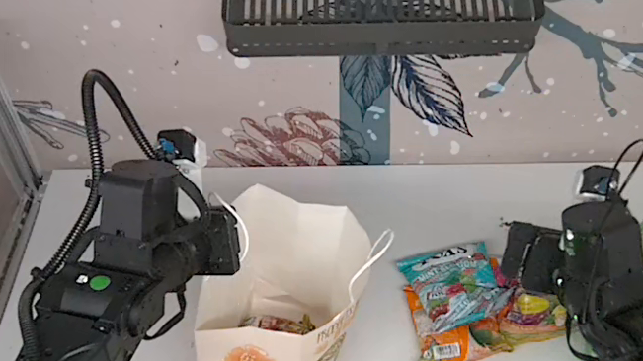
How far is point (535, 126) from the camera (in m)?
1.213
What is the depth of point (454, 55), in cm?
111.2
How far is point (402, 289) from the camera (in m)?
1.066
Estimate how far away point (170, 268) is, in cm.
64.5
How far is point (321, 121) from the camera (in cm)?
119.8
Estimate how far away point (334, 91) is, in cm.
114.6
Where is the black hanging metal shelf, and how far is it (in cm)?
(287, 1), 95.8 cm
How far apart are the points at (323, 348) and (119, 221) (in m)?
0.277
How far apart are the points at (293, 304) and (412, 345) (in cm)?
17.9
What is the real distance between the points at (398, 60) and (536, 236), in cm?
46.5
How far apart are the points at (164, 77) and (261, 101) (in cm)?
15.7
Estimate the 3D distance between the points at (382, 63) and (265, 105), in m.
0.204
